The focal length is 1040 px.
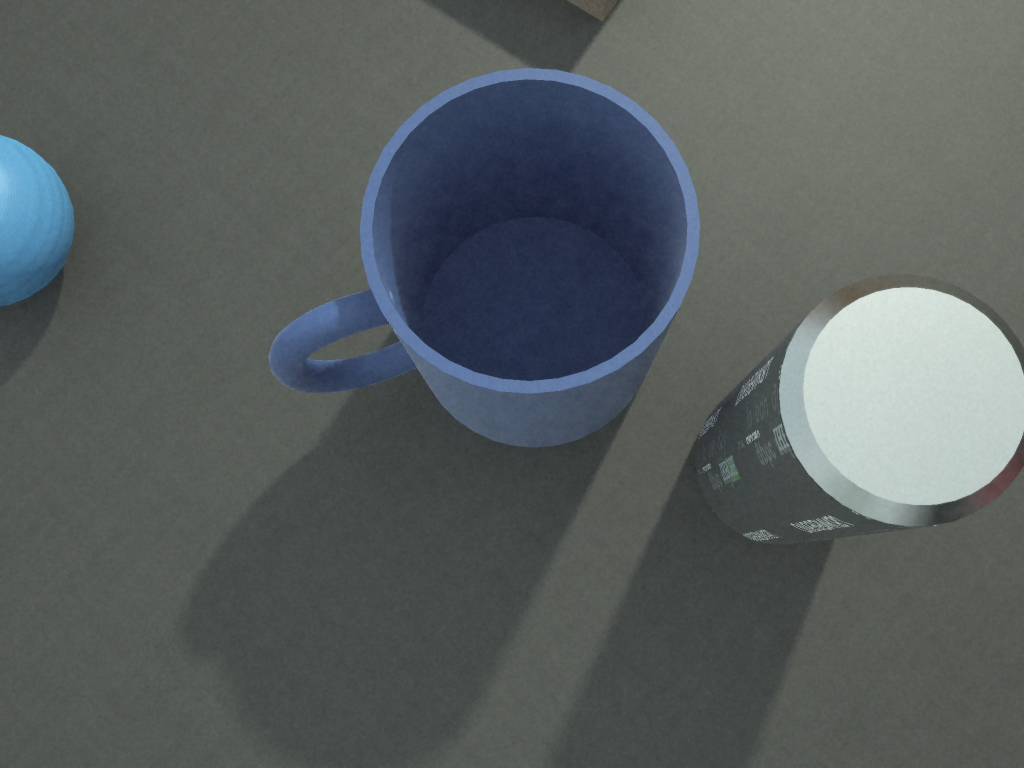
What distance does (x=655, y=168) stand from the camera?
26.8 cm

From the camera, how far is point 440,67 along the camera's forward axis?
1.224 ft

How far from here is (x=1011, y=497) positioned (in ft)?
1.11

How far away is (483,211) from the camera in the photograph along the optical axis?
1.119 ft

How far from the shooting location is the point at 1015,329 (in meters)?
0.35

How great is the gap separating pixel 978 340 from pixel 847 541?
139 millimetres

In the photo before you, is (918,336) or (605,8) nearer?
(918,336)

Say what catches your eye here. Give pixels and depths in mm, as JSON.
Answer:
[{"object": "mug", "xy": [515, 258], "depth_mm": 355}]

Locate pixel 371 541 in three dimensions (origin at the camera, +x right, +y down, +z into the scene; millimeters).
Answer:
(-46, 52, 343)

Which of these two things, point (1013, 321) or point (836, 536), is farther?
point (1013, 321)

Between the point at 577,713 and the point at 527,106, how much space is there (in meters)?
0.19

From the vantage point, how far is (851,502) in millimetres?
211

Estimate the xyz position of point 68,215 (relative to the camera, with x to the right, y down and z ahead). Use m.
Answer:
(-0.144, -0.055, 0.339)

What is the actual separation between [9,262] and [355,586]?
0.15 metres

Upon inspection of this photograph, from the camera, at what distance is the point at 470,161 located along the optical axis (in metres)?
0.30

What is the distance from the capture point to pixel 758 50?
1.214ft

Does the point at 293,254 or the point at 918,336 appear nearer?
the point at 918,336

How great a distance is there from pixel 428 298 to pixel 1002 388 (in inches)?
7.62
